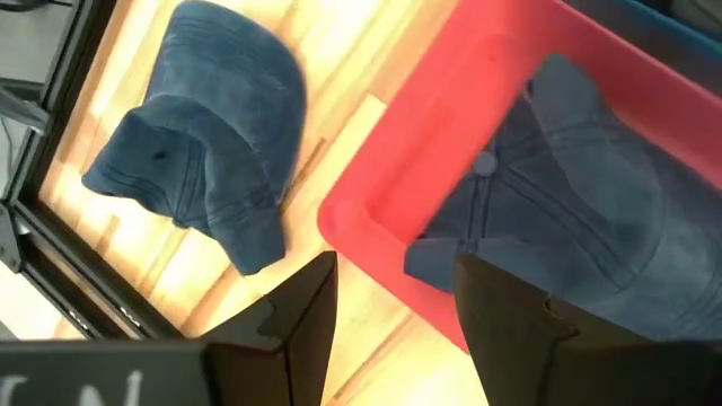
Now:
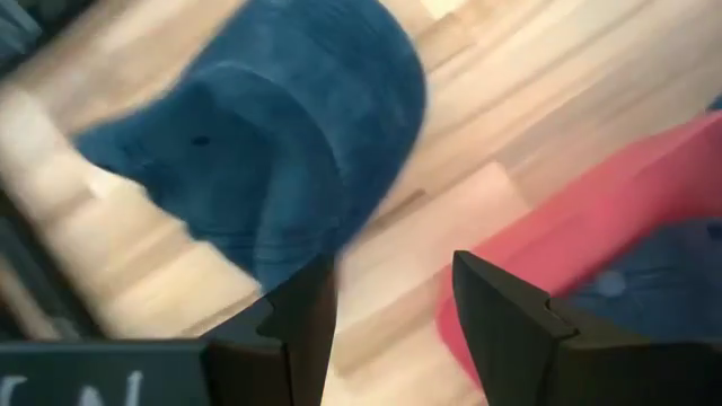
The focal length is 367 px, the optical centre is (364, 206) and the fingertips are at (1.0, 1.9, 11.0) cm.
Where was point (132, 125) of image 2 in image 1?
[109, 158]
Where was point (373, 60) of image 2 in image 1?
[242, 54]
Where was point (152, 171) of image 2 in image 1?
[138, 188]
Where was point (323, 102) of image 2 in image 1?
[215, 97]
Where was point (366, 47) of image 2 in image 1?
[233, 47]
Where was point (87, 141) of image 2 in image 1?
[87, 178]
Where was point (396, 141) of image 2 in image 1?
[285, 107]
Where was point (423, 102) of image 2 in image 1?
[298, 69]
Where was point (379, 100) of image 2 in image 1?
[258, 82]
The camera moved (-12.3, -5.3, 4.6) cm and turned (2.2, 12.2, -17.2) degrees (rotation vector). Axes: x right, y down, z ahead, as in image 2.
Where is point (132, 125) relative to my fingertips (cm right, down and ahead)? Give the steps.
Same point in image 1: (109, 158)
Lens distortion: small
Corrected for the turn = (109, 158) rotated by (-2.2, -12.2, 17.2) degrees = (6, 65)
Disparity in x = 6 - 132 = -126 px
Pixels from centre = 6 - 364 = -358 px
Depth = (focal length * move right - pixels from centre * move ahead) / disparity = (367 * (-12.3) - (-358) * 4.6) / (-126) = (-4514.1 - (-1646.8)) / (-126) = -2867.3 / (-126) = 22.8 cm
Right of the camera ~ -14.6 cm
Down from the camera ~ -5.1 cm
Offset = (right, down, depth) - fingertips = (-14.6, -5.1, 22.8) - (1.0, 1.9, 11.0) = (-15.6, -7.0, 11.8) cm
Between the fingers? no
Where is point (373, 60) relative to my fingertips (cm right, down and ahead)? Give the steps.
Same point in image 1: (242, 54)
Lens distortion: small
Corrected for the turn = (242, 54) rotated by (-2.2, -12.2, 17.2) degrees = (206, 15)
Disparity in x = 206 - 373 = -167 px
Pixels from centre = 206 - 364 = -158 px
Depth = (focal length * move right - pixels from centre * move ahead) / disparity = (367 * (-12.3) - (-158) * 4.6) / (-167) = (-4514.1 - (-726.8)) / (-167) = -3787.3 / (-167) = 22.7 cm
Right of the camera = (x - centre x) * depth / focal length = (373 - 364) * 22.7 / 367 = 0.6 cm
Down from the camera = (y - centre y) * depth / focal length = (60 - 206) * 22.7 / 367 = -9.0 cm
Offset = (right, down, depth) - fingertips = (0.6, -9.0, 22.7) - (1.0, 1.9, 11.0) = (-0.4, -10.9, 11.7) cm
Between the fingers? no
